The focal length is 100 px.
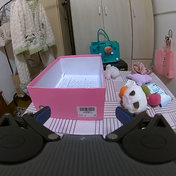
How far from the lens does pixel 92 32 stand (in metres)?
0.984

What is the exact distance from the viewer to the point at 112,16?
879 millimetres

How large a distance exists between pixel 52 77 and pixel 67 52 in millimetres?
1004

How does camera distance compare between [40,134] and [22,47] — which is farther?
[22,47]

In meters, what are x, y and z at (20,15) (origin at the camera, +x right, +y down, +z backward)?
(-0.569, -0.613, -0.543)

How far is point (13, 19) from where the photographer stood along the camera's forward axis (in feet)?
1.695

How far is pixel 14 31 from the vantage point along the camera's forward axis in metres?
0.568

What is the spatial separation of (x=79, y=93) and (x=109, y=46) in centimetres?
80.9

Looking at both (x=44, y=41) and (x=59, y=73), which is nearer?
(x=59, y=73)

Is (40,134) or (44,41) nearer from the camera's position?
(40,134)

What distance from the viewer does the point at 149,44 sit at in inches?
40.90

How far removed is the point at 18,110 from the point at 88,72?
1163 millimetres

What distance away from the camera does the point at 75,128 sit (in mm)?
250

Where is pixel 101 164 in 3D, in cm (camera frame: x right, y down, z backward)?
(0.7, 3.5, -3.6)

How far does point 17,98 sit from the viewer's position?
1.263 metres

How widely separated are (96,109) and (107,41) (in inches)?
26.41

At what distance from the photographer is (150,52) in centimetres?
109.9
